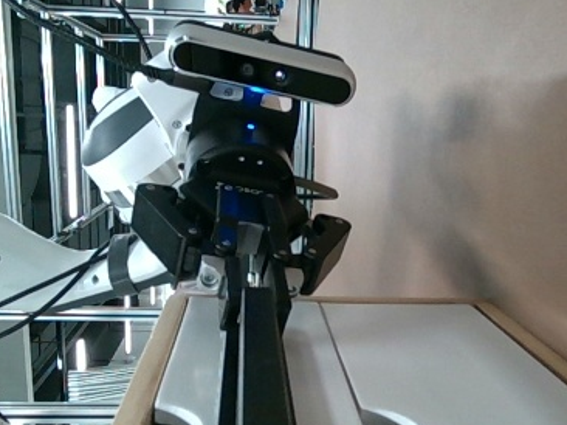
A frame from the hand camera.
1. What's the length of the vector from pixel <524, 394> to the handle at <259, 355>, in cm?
12.2 centimetres
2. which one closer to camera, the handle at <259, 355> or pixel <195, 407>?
The handle at <259, 355>
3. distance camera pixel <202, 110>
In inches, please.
14.4 inches
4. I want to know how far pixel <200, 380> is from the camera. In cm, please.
24.6 centimetres
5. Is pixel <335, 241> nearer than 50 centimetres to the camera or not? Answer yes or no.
Yes
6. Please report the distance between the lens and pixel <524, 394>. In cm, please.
23.9 centimetres
